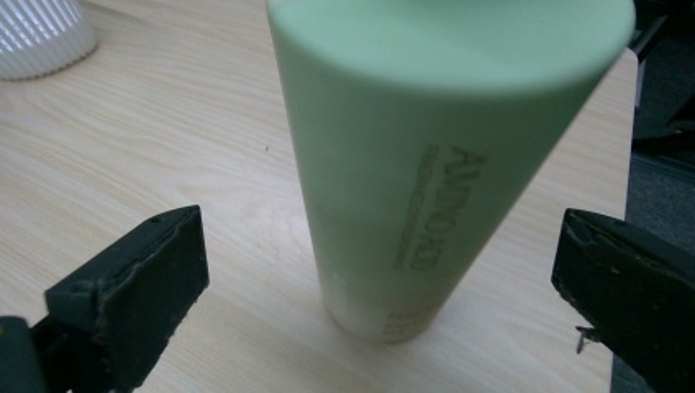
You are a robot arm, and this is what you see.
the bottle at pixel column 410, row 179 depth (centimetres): 8.2
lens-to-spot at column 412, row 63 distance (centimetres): 6.3
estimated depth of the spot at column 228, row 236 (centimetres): 24.8
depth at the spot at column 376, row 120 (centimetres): 7.0
